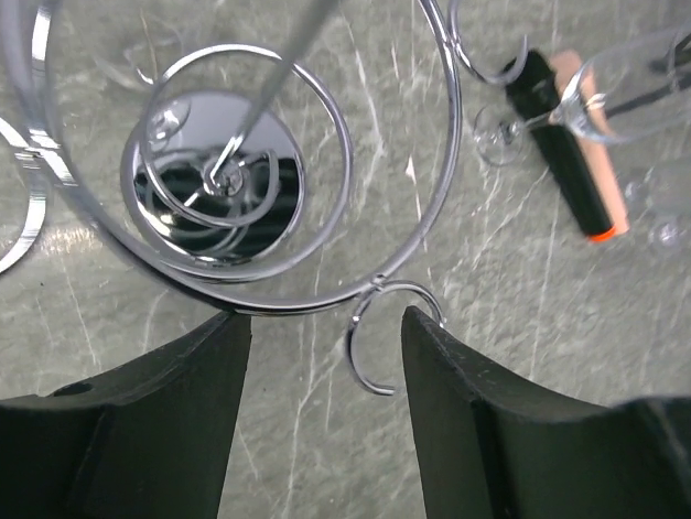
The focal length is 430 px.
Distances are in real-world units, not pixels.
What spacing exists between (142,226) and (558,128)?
1.432 feet

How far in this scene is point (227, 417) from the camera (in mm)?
120

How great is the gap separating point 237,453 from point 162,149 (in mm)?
261

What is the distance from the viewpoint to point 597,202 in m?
0.510

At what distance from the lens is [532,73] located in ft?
1.488

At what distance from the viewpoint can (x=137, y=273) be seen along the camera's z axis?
337 millimetres

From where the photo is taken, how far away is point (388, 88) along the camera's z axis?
1.402 ft

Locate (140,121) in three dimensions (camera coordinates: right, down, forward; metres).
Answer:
(-0.157, -0.105, 0.328)

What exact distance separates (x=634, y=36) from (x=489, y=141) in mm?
307

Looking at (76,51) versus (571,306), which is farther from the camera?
(571,306)

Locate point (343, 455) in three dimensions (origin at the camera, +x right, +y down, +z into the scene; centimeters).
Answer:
(-0.2, 19.0, 41.4)

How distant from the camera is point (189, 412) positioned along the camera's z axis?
3.59 inches

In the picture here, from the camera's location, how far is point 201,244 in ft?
1.117

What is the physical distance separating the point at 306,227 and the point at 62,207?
192 millimetres

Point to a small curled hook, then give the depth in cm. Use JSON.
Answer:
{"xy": [352, 343], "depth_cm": 41.6}

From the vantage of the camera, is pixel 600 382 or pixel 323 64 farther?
pixel 600 382

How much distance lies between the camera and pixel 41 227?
1.020 ft

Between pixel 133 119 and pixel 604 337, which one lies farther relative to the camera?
pixel 604 337
